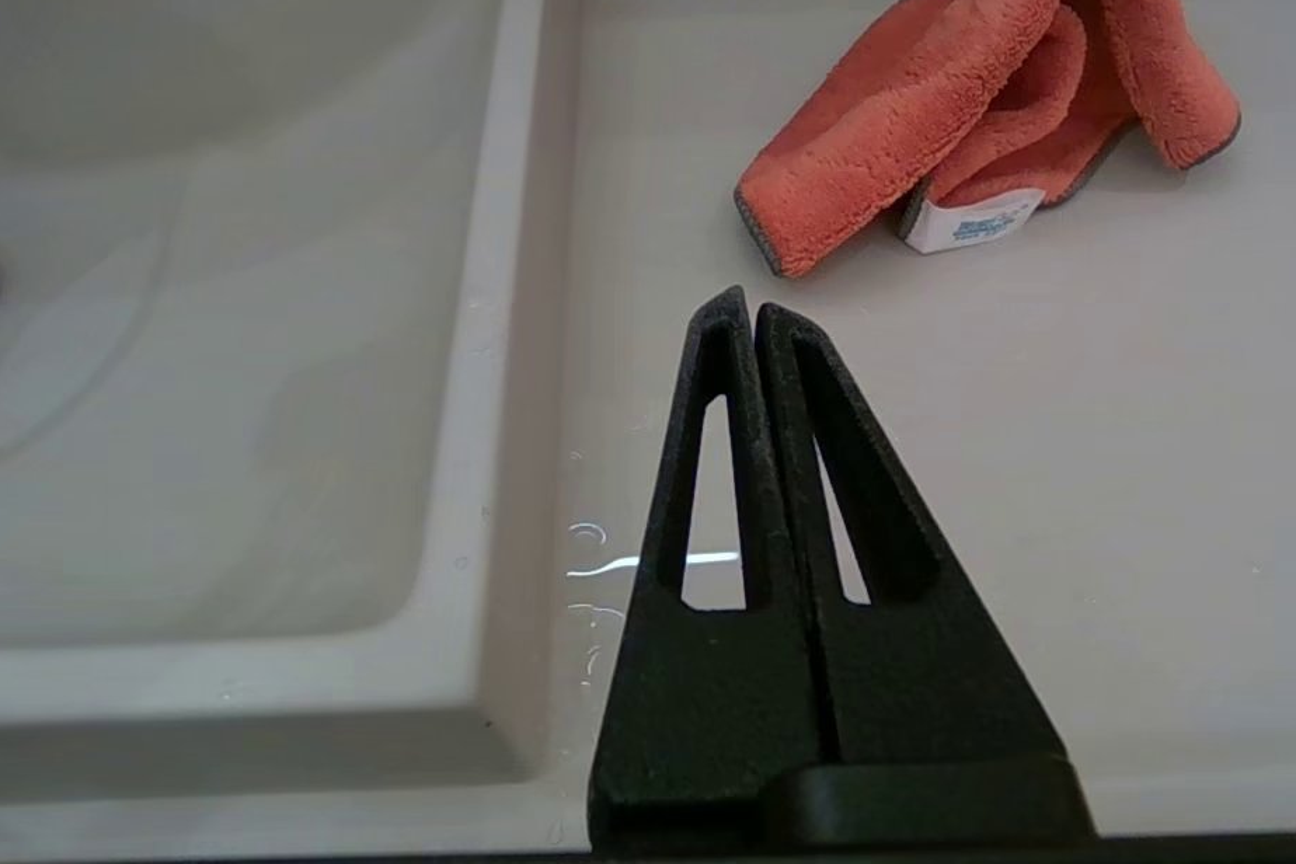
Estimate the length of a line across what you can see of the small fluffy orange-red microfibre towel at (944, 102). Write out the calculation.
Physical size ~ 15.1 cm
Opposite edges: (749, 166), (1184, 24)
Size in pixels = sqrt((1184 - 749)**2 + (166 - 24)**2) = 458 px
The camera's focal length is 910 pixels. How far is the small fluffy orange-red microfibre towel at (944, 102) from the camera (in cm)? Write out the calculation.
Distance = focal length * physical size / size in pixels = 910 * 15.1 / 458 = 30.0 cm
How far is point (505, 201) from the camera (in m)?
0.24
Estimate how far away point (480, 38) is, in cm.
40.4
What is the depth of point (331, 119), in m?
0.42
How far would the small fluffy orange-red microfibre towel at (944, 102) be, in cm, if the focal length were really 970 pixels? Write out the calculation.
Distance = focal length * physical size / size in pixels = 970 * 15.1 / 458 = 32.0 cm
